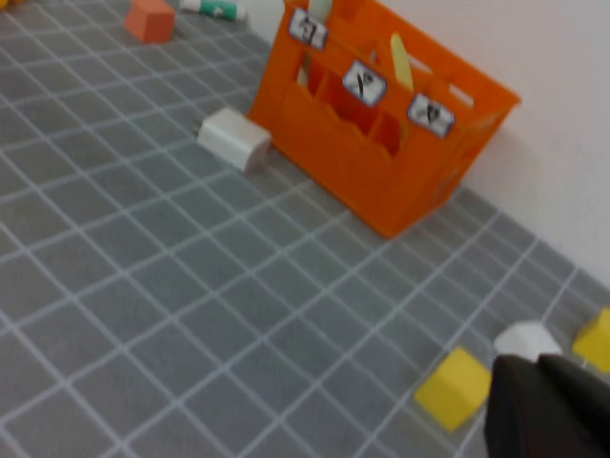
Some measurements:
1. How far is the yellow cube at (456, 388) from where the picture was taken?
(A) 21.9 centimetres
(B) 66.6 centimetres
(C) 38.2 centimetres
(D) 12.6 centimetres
(C)
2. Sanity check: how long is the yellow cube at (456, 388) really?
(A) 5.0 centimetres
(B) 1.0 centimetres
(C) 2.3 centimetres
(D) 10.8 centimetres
(A)
